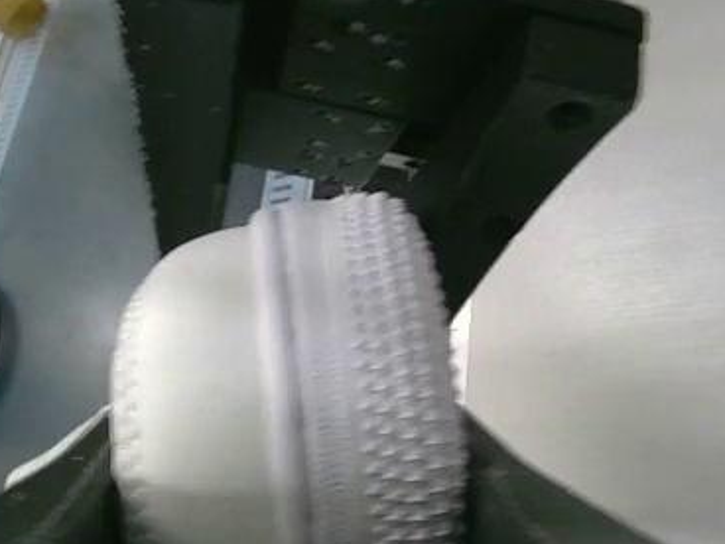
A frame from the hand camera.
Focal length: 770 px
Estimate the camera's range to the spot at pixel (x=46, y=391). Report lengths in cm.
60.8 centimetres.

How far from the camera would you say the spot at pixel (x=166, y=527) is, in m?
0.099 metres.

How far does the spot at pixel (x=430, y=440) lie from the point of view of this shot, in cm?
10.1 centimetres.

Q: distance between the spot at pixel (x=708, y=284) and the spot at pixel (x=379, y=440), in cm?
36.4 centimetres.

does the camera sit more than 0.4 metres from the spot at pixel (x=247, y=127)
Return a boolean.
False

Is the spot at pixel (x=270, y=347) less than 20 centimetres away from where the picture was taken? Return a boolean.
True

